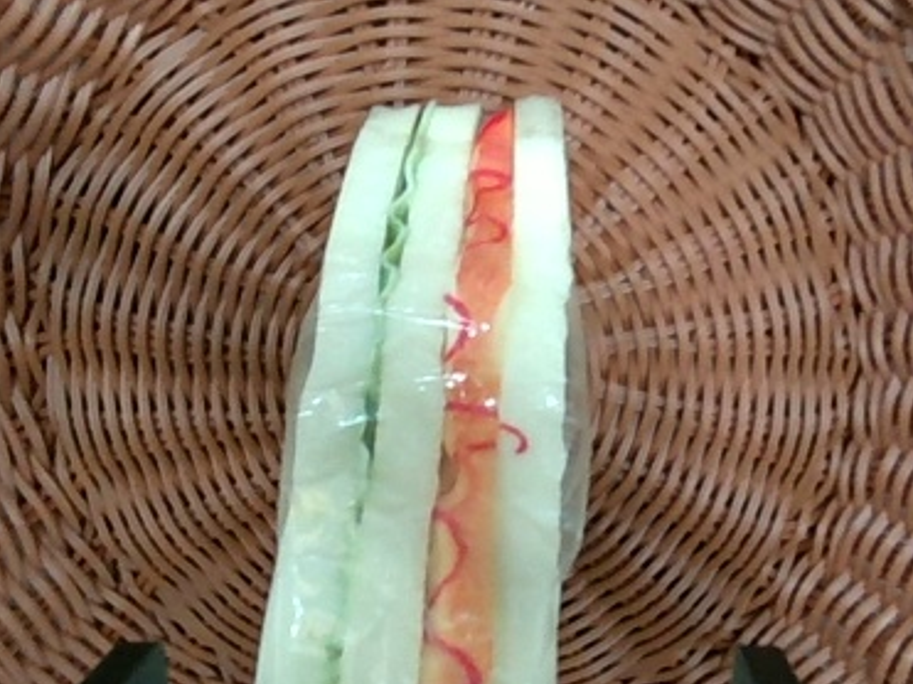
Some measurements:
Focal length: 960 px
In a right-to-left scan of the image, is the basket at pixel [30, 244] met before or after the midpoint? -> after
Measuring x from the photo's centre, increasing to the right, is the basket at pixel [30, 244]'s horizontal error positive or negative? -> negative
